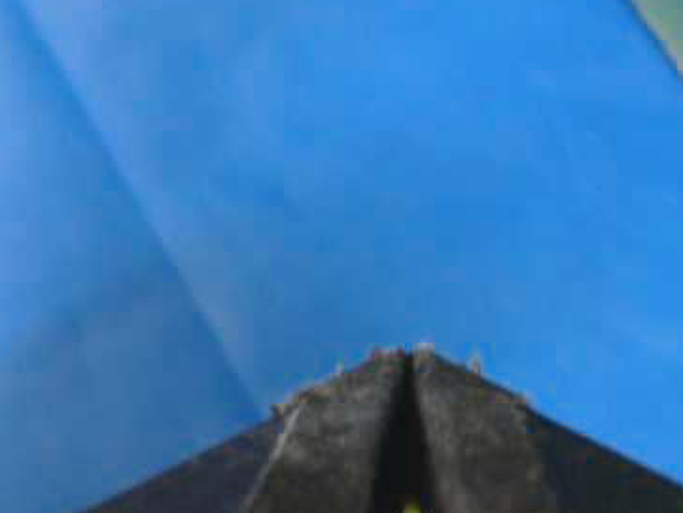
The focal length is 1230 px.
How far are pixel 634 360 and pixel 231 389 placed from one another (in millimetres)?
112

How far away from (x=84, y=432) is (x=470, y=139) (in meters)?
0.140

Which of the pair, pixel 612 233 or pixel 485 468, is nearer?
pixel 485 468

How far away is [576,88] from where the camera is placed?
378mm

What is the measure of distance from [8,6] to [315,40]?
94 mm

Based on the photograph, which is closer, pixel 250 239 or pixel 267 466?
pixel 267 466

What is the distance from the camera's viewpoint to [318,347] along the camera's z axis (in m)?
0.343

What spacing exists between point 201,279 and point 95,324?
32 mm

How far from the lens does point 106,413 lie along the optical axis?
335mm

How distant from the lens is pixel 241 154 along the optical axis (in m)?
0.367

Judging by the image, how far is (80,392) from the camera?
338 millimetres

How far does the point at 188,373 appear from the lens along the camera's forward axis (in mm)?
340

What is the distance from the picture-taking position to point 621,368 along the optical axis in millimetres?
338

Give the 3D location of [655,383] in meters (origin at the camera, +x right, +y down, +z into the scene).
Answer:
(0.087, 0.035, 0.337)

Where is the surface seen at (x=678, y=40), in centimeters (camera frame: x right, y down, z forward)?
(10.6, -6.8, 38.6)

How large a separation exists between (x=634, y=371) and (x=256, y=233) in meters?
0.114

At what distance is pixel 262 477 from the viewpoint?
9.4 cm

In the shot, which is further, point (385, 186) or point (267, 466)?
point (385, 186)

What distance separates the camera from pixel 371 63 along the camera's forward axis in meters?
0.380

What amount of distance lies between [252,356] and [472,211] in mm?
77

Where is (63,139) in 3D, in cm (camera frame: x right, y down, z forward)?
(-8.1, -3.4, 36.9)
